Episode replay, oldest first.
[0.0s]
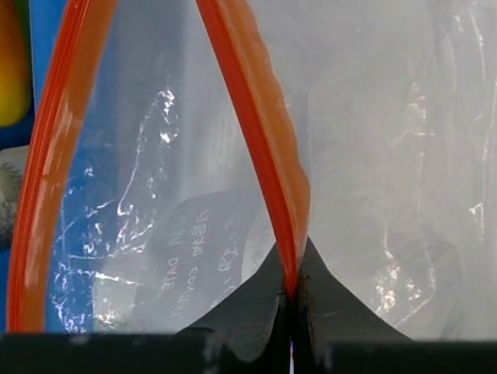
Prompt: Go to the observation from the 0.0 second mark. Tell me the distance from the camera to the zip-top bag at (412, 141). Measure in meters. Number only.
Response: 0.313

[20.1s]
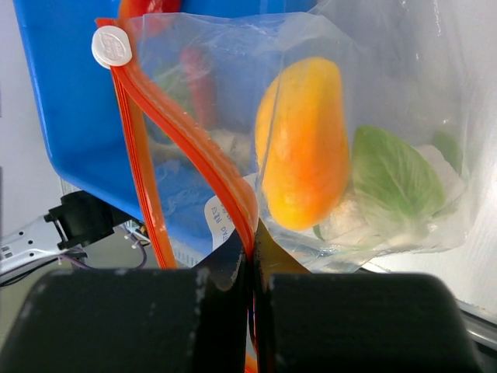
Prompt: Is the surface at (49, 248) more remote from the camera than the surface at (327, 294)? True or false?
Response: true

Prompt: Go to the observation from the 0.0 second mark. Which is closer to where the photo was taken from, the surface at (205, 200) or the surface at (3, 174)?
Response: surface at (3, 174)

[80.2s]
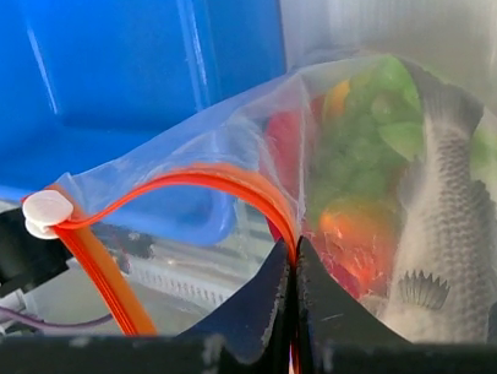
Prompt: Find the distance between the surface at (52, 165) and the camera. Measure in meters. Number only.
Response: 0.539

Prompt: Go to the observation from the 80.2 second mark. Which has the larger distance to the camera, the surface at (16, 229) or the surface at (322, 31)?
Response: surface at (16, 229)

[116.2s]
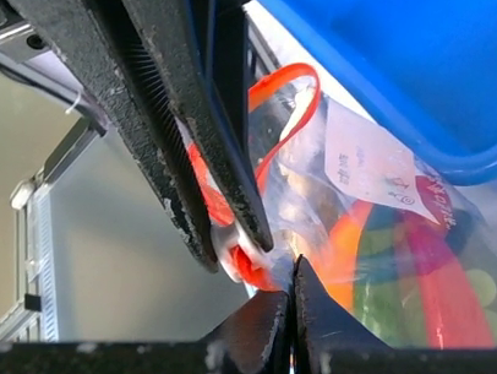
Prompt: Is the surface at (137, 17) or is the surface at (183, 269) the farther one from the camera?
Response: surface at (183, 269)

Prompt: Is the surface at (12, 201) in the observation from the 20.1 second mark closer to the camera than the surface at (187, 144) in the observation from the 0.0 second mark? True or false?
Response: false

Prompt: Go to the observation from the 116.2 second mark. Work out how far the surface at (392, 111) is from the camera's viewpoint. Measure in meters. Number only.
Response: 0.317

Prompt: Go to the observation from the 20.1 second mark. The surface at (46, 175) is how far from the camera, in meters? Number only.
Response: 0.747

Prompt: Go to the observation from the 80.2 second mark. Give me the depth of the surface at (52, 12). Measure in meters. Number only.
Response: 0.547

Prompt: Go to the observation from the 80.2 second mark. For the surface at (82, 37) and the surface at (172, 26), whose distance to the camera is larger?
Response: surface at (82, 37)

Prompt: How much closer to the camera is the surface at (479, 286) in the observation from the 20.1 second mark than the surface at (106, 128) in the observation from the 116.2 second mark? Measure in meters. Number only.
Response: 0.616

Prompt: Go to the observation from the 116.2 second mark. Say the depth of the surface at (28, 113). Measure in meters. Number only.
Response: 1.081

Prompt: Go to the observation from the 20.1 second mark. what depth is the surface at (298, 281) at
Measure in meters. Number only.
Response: 0.039

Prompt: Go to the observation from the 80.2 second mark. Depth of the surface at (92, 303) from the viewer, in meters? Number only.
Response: 0.738

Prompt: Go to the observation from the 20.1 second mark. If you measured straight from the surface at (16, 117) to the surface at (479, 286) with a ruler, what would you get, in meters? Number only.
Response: 0.856

